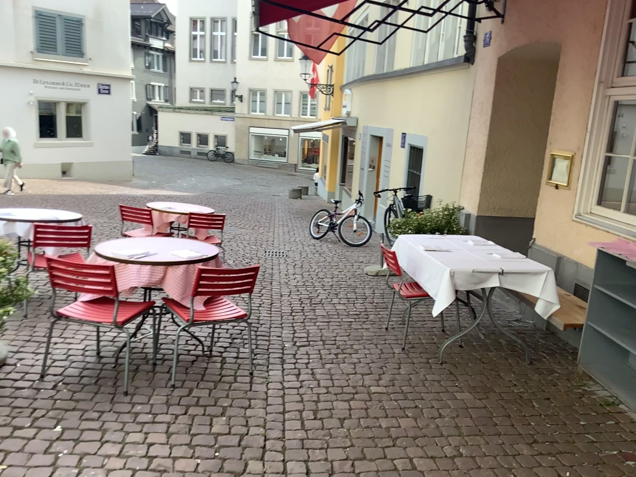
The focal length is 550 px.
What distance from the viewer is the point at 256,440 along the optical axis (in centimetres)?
281

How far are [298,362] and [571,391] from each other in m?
1.82

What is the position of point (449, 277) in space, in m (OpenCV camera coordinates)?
(0.90, 0.26, 3.80)

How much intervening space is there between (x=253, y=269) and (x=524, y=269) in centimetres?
185

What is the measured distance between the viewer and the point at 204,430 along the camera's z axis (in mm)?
2882

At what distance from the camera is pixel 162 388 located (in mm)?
3381

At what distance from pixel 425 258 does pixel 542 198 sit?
4.60 ft

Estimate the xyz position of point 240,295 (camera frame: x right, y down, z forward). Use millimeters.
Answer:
(-470, 345, 3360)

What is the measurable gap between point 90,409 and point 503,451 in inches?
87.5

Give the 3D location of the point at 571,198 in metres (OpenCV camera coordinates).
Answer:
(2.06, -0.32, 4.49)

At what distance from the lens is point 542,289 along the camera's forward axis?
149 inches

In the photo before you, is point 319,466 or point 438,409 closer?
point 319,466

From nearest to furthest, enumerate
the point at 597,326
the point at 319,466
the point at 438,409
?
the point at 319,466, the point at 438,409, the point at 597,326

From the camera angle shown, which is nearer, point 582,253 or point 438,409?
point 438,409

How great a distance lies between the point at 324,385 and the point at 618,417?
174 centimetres

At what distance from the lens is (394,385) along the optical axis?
3.60 meters

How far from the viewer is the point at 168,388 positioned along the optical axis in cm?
339

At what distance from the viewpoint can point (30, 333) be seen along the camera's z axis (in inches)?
159

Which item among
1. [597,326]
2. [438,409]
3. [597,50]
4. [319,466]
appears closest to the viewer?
[319,466]

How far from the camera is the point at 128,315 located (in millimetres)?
3210

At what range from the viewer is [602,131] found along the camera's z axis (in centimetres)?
438

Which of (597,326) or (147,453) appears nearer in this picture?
(147,453)

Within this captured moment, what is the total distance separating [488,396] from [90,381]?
2.50 metres
